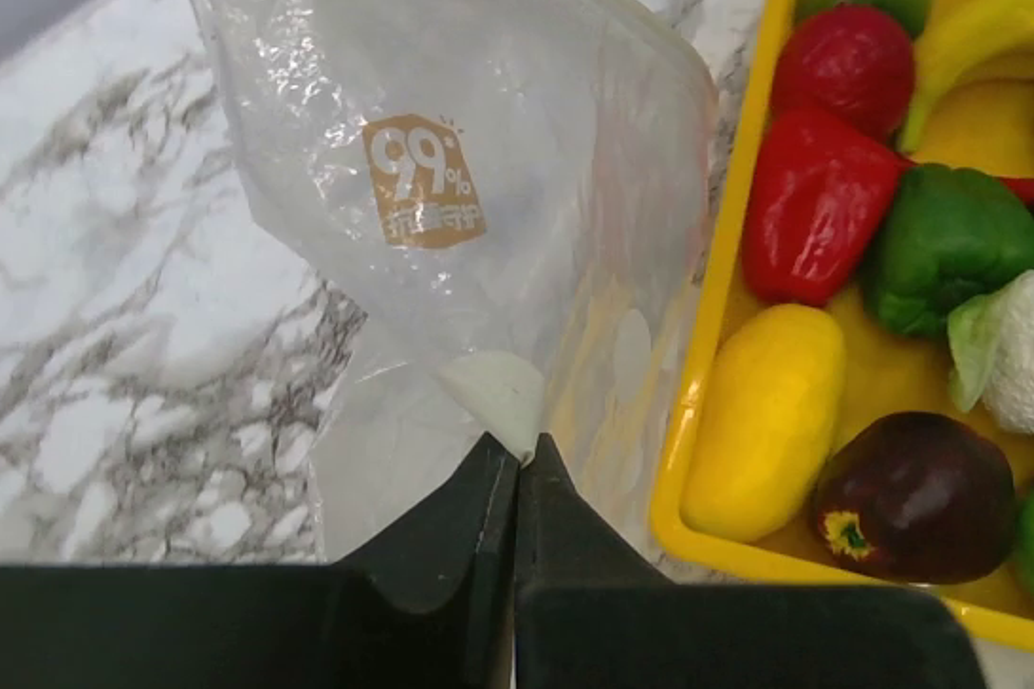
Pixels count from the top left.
Prompt: What's the minimum gripper opening that fits around the red pepper located at (824, 183)? Round it.
Response: 6 cm

Prompt: What is the real-world size of the red pepper located at (824, 183) at its longest? Round it.
Response: 9 cm

Prompt: From this vantage point, how far off is the yellow tray located at (896, 372)? Round it.
Response: 38 cm

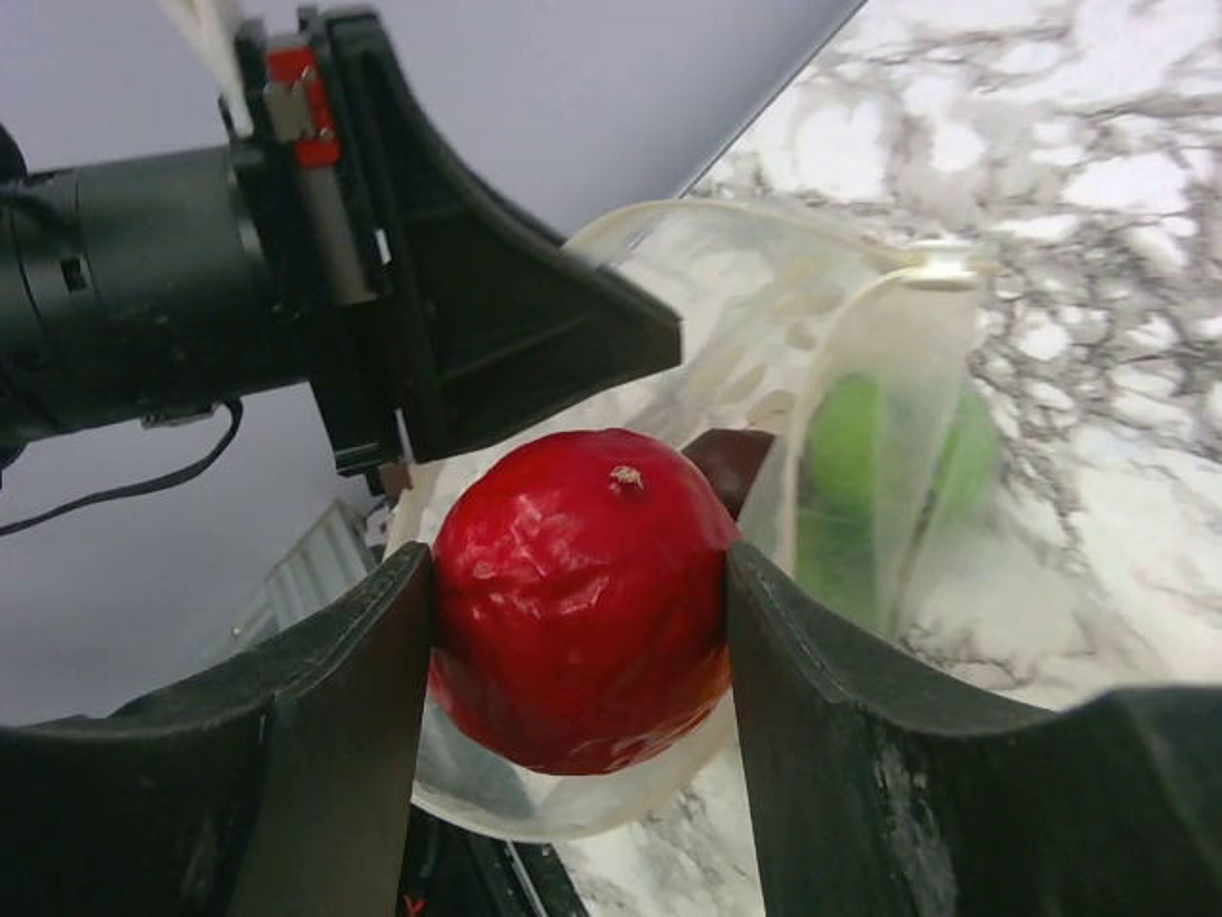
Prompt: What's the minimum gripper opening that fits around the red fruit located at (579, 650)? Round it.
Response: 5 cm

Prompt: From this vantage point, how far off is the red fruit located at (579, 650)? Round it.
Response: 12 cm

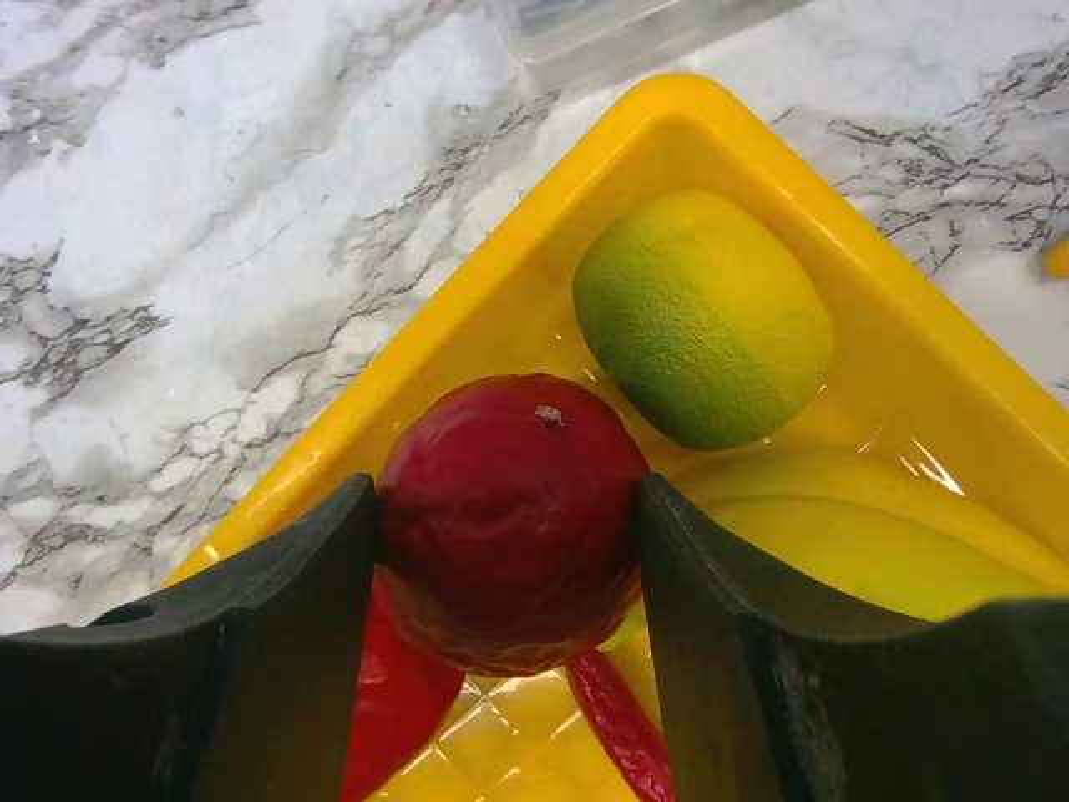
Prompt: From this vantage point, how far off is the tray located at (922, 393)? Round it.
Response: 18 cm

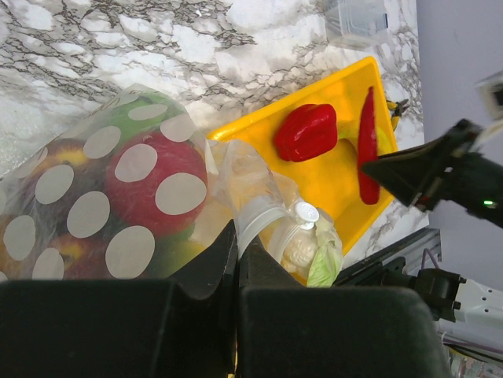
Prompt: From this vantage point, how far off is the red pepper located at (306, 135)? Round it.
Response: 41 cm

